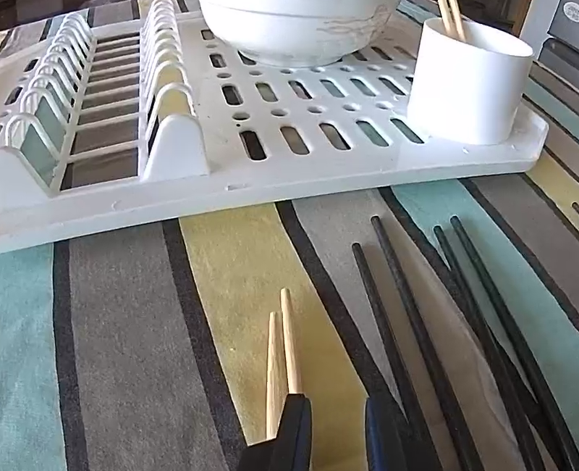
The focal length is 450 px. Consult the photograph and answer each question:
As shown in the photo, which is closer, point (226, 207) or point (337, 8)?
point (226, 207)

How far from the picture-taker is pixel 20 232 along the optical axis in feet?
0.54

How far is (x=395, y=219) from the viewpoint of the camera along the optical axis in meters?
0.21

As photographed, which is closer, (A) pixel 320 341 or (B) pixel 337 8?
(A) pixel 320 341

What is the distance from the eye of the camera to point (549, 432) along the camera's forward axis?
130 mm

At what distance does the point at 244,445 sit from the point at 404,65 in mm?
311

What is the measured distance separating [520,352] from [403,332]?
0.161ft

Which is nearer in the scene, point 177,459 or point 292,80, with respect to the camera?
point 177,459

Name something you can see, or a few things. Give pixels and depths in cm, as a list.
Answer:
- white drying rack [116, 191]: 19.1 cm
- white utensil cup [469, 82]: 22.1 cm

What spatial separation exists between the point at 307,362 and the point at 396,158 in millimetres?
125

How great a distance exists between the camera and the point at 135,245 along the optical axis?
7.23 inches

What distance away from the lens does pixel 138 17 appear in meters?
0.41

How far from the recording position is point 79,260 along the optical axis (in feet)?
0.58

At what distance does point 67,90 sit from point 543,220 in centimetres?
30.7

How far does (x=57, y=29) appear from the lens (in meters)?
0.41

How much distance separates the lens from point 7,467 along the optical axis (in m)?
0.11

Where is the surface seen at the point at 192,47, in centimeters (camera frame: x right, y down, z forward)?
(-8.3, -15.6, 34.0)

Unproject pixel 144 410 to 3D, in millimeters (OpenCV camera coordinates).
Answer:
(-49, 55, 132)
